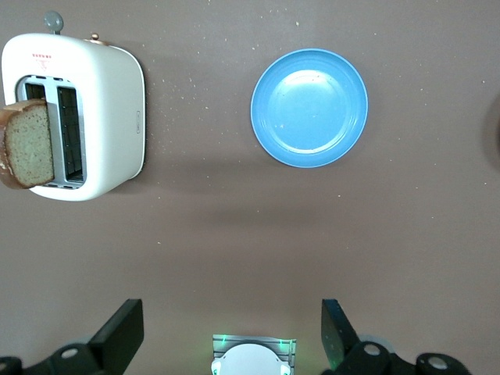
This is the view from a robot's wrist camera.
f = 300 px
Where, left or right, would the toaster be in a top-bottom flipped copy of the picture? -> left
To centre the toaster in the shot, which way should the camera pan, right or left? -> left
